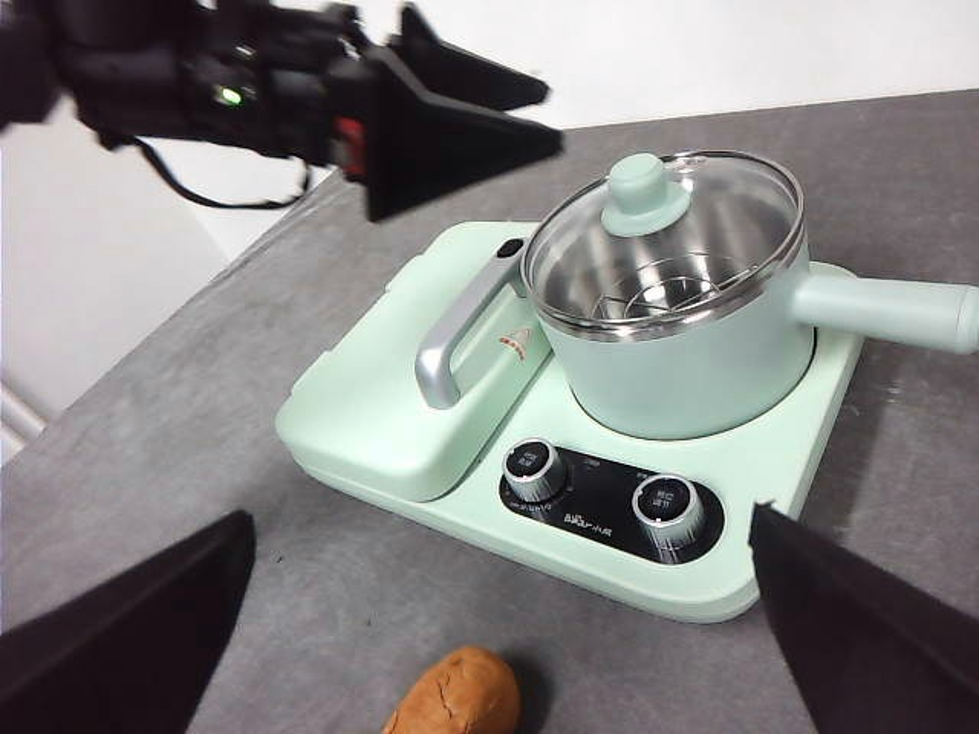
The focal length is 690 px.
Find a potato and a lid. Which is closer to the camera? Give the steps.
Potato: at (467, 695), depth ≈ 34.2 cm
Lid: at (681, 268), depth ≈ 42.1 cm
Comparison: 34.2 < 42.1
Answer: potato
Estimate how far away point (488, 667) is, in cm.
35.7
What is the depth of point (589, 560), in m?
0.36
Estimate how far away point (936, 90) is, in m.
0.64
